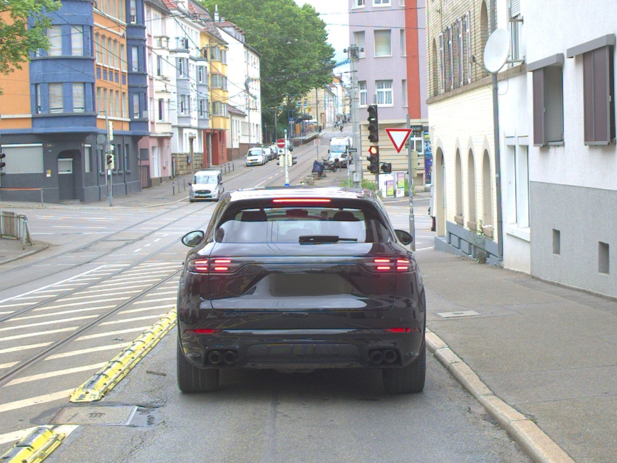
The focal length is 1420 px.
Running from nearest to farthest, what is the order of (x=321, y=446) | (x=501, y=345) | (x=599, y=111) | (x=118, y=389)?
1. (x=321, y=446)
2. (x=118, y=389)
3. (x=501, y=345)
4. (x=599, y=111)

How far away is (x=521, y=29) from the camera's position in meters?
27.5

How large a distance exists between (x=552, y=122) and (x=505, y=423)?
42.9 ft

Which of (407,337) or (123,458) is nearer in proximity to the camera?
(123,458)

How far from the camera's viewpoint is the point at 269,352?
1036 centimetres

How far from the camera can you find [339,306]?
34.6 feet

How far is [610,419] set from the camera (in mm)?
9821

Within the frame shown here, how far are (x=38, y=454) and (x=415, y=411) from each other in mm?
3365

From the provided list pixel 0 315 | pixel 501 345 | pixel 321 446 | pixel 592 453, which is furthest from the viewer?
pixel 0 315

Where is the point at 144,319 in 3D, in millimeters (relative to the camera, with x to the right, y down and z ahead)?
(-2361, 1259, 20550)

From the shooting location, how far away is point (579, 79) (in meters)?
21.0

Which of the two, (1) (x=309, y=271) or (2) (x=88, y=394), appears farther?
(2) (x=88, y=394)

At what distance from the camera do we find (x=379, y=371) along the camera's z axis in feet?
34.9

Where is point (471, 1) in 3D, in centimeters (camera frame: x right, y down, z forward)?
(407, -570, 3559)

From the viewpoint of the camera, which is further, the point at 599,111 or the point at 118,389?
the point at 599,111

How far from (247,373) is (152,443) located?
3.26 ft

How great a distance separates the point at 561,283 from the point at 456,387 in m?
10.6

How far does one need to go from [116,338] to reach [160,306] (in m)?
5.79

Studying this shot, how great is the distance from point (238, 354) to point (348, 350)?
0.82m

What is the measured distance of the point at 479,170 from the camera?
114ft

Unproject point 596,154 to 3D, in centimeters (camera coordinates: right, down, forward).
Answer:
(404, -108, 1999)

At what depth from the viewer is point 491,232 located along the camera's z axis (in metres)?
31.9

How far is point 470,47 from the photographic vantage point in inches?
1446
